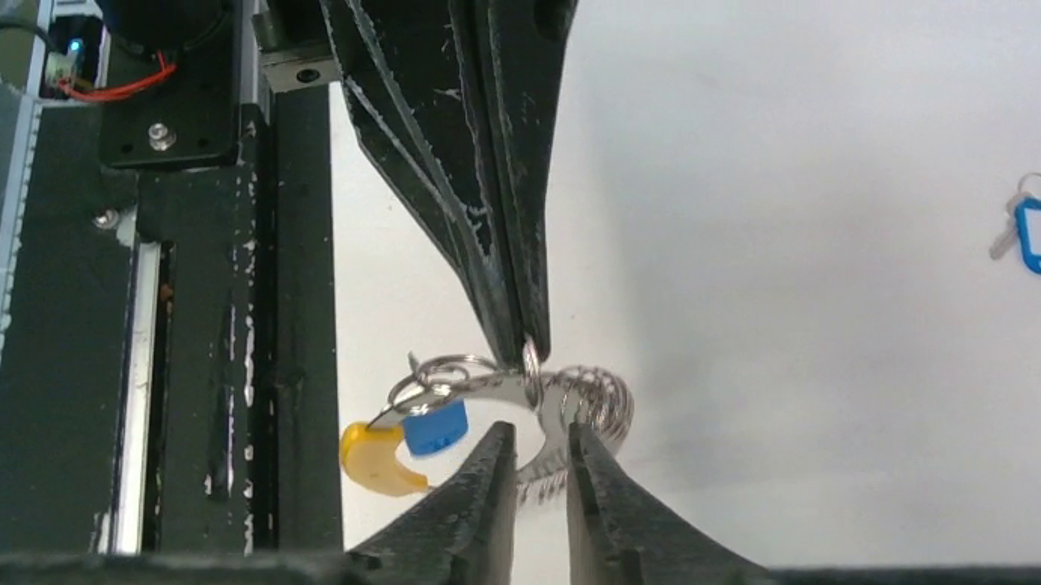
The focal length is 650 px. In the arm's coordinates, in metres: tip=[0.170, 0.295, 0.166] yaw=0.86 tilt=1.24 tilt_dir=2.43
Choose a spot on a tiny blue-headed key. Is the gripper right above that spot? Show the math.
Tiny blue-headed key: pixel (1037, 217)
Spot straight below the gripper: (534, 518)
Gap right in the picture ≈ 0.294 m
Gap up in the picture ≈ 0.173 m
Picture right, in the arm's axes = (cos(yaw), sin(yaw)) = (cos(0.86), sin(0.86)) = (0.652, 0.758)
Picture up, in the arm's axes = (-sin(yaw), cos(yaw)) = (-0.758, 0.652)
Move = gap right × picture right + gap up × picture up = 0.294 × (0.652, 0.758) + 0.173 × (-0.758, 0.652) = (0.061, 0.336) m
Goal = tip + move = (0.170, 0.295) + (0.061, 0.336) = (0.231, 0.631) m
Length of the move = √(0.061² + 0.336²) = 0.341 m
Lined up (within 0.02 m)? 0.341 ≥ 0.02, so no
